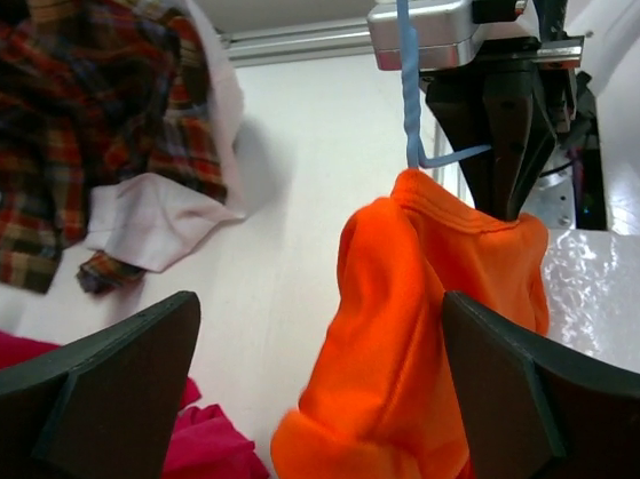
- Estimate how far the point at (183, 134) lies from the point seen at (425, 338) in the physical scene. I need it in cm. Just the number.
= 45.0
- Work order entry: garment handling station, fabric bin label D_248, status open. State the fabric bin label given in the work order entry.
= D_248
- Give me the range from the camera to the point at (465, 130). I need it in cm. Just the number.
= 24.0
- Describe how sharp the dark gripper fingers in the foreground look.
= Somewhat blurry, out of focus
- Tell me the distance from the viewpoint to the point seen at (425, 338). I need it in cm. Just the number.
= 13.5
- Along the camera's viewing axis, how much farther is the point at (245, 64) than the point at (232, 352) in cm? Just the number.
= 18.2
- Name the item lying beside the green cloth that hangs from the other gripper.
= The cloth hanging at the other gripper is bright orange, not green, and a plaid cloth lies to its left.
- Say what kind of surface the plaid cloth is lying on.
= A white, flat surface
